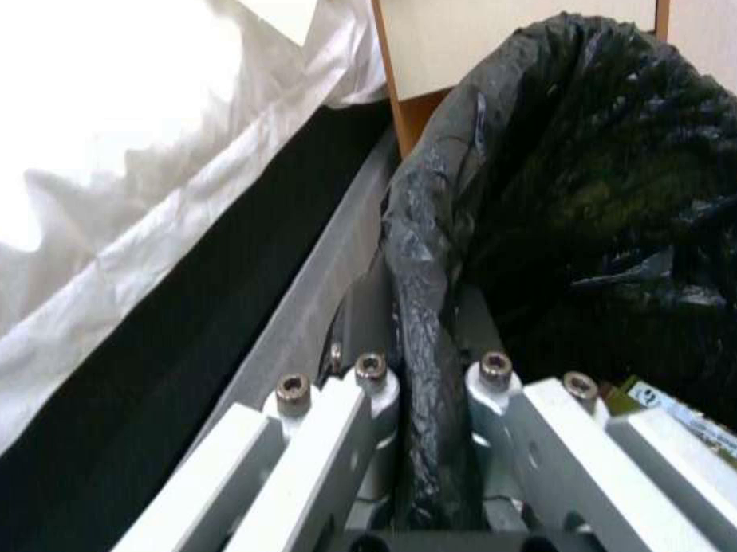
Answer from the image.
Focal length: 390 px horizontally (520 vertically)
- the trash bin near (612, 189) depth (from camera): 17.7 cm.
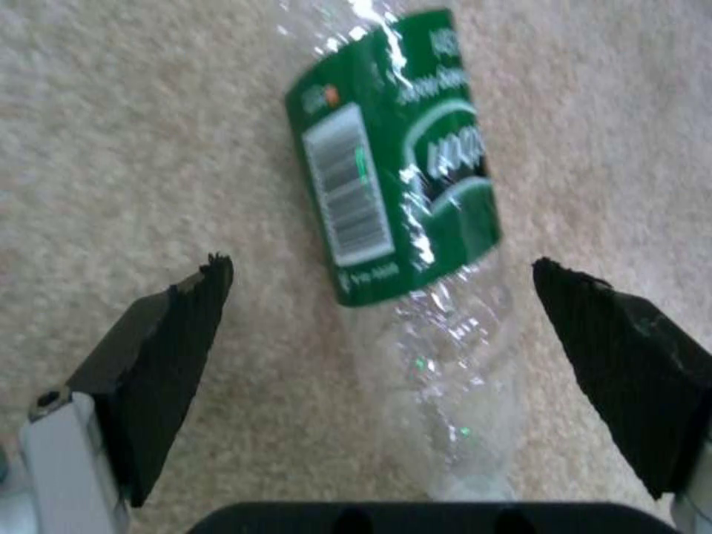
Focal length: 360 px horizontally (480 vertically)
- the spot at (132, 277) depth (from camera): 11.6 cm.
